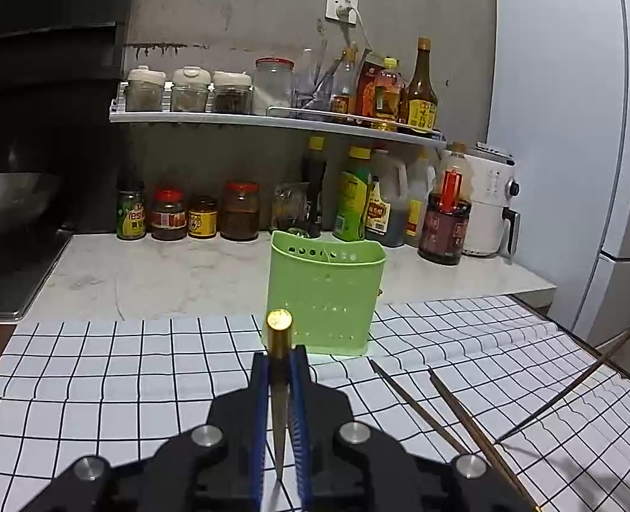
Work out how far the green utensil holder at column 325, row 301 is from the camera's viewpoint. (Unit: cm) 45
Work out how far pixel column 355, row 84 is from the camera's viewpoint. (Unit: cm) 84
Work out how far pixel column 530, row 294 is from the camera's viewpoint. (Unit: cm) 80
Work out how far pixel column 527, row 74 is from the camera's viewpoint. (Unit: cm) 89
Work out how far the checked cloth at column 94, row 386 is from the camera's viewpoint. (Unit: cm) 32
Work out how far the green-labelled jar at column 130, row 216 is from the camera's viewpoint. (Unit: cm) 75
